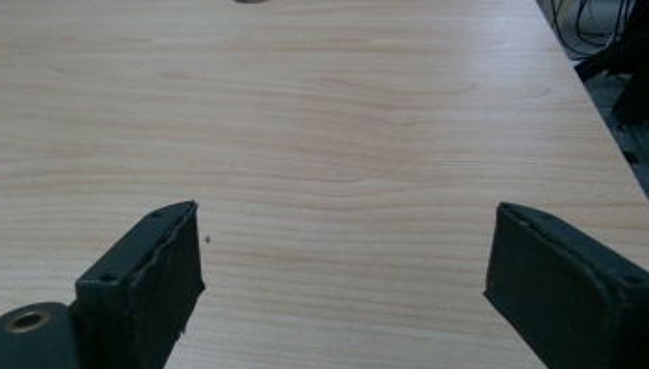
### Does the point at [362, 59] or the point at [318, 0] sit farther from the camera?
point at [318, 0]

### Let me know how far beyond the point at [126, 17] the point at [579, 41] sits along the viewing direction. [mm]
1047

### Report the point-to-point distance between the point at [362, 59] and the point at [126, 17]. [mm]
228

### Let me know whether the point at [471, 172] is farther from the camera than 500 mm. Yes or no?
No.

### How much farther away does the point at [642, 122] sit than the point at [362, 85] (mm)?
888

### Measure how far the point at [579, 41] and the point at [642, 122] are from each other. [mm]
406

